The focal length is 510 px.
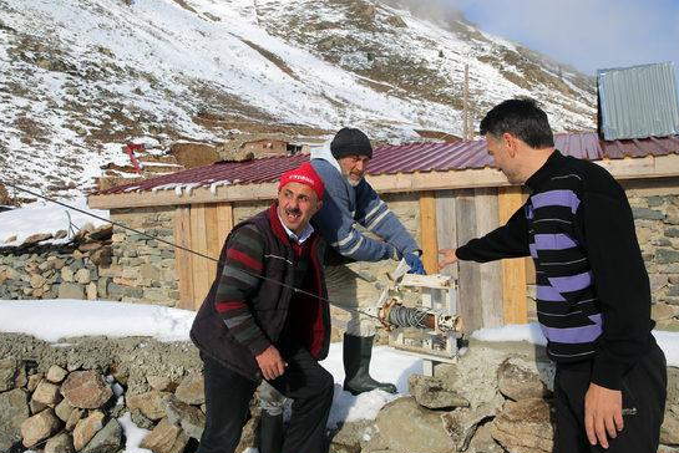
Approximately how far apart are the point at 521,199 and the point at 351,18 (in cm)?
7419

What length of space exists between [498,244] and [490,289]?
14.5 ft

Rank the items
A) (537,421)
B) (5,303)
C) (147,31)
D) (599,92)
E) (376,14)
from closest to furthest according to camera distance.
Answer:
(537,421)
(5,303)
(599,92)
(147,31)
(376,14)

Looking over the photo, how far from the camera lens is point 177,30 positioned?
2147 inches

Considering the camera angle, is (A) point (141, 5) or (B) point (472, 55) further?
(B) point (472, 55)

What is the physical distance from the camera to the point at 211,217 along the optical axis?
321 inches

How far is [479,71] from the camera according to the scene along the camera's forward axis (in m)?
62.9

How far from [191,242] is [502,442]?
6423 millimetres

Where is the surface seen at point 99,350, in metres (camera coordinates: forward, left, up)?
(5.05, 2.37, -1.22)

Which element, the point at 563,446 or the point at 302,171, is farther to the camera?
the point at 302,171

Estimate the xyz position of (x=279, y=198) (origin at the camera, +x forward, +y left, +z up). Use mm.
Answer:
(2878, 337, 158)

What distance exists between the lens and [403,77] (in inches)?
2303

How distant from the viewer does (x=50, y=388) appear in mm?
4722

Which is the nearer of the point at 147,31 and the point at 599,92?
the point at 599,92

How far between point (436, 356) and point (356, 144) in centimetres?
144

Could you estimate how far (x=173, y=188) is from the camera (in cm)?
815

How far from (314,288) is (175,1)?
2953 inches

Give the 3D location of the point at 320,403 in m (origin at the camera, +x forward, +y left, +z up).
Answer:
(3.06, 0.11, -1.05)

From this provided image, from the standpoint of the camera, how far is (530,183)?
2086 mm

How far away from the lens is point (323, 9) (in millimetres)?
78964

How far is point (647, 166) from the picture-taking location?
227 inches

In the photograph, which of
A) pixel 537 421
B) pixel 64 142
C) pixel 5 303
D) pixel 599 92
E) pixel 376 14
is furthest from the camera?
pixel 376 14

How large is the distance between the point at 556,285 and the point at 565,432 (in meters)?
0.66
